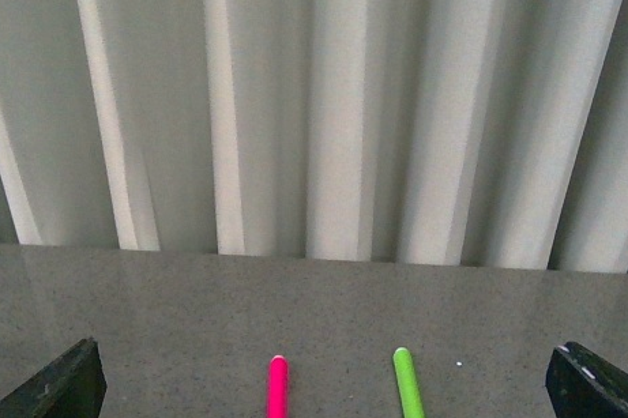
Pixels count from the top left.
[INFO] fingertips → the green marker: 359 mm.
